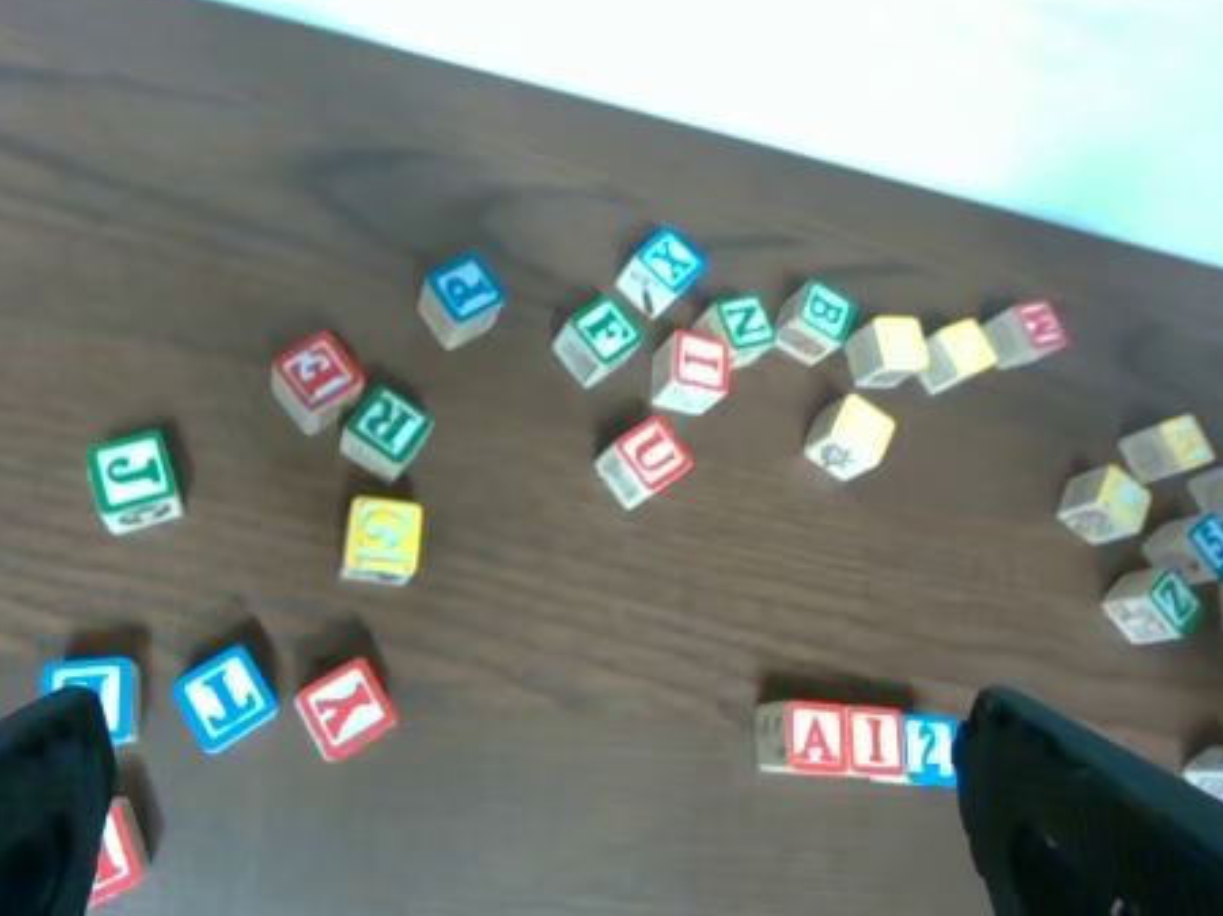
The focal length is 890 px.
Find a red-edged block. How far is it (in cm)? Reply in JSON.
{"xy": [813, 729], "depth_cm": 39.6}
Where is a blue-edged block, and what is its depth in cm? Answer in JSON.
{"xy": [224, 694], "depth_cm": 33.7}
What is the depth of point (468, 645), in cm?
39.8
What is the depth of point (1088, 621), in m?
0.494
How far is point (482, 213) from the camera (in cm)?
48.0
